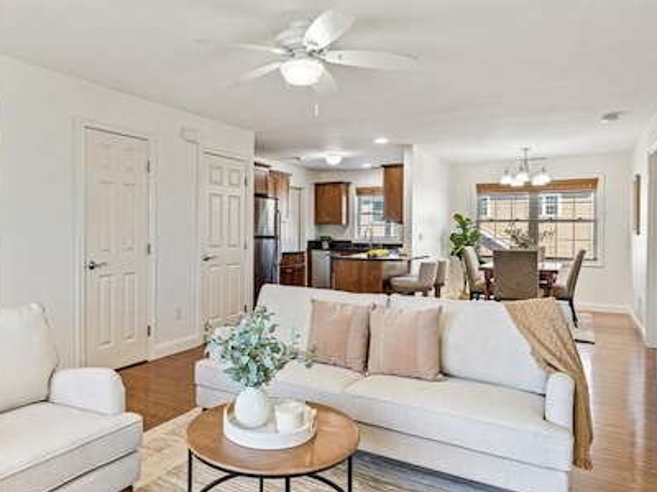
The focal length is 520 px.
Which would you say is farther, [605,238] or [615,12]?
[605,238]

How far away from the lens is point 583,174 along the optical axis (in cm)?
820

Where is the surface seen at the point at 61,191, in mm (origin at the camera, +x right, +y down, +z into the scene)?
(-1990, -411, 3651)

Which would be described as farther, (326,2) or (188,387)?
(188,387)

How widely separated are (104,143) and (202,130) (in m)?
1.26

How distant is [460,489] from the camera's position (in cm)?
250

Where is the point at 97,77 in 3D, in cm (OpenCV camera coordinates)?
(-174, -127, 370)

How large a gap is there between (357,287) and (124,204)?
10.3 feet

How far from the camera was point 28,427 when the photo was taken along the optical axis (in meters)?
1.93

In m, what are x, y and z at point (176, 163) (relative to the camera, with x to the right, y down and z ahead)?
(-1.46, -0.80, 4.79)

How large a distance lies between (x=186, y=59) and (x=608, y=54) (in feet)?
8.88

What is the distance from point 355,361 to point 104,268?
234 centimetres

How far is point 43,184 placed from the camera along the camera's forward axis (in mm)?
3523

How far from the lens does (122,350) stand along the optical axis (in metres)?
4.26

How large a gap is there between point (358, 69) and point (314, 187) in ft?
20.6

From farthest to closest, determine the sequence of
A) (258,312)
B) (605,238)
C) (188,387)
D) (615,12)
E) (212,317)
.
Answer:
1. (605,238)
2. (212,317)
3. (188,387)
4. (615,12)
5. (258,312)

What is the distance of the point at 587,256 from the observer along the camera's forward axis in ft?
27.1

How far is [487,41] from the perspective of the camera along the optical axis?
3125mm

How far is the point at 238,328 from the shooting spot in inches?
76.6

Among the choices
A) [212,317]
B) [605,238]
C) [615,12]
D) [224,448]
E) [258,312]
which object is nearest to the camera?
[224,448]

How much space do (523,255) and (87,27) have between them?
486 cm

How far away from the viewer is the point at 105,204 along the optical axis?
4054mm

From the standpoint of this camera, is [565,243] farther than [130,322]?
Yes
